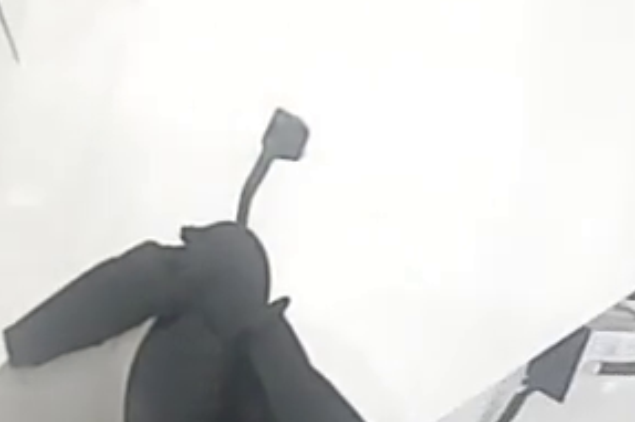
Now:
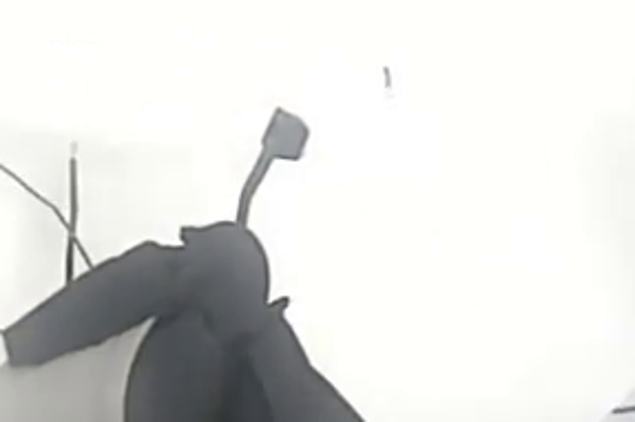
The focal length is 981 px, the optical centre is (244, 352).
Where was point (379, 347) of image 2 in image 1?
[352, 189]
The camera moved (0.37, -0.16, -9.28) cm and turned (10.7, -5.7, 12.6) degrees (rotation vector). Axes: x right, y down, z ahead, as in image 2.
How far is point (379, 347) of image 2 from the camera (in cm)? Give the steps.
Match in image 1: (352, 189)
Lens distortion: small
With the camera's turn undone = (352, 189) rotated by (-10.7, 5.7, -12.6) degrees = (431, 341)
Parallax in x = 431 − 379 = 52 px
Pixels from centre = 431 − 244 = 187 px
Depth = (focal length × move right − pixels from centre × move ahead) / parallax = (981 × 0.37 − 187 × (-9.28)) / 52 = (362.97 − (-1735.36)) / 52 = 2098.33 / 52 = 40.4 cm
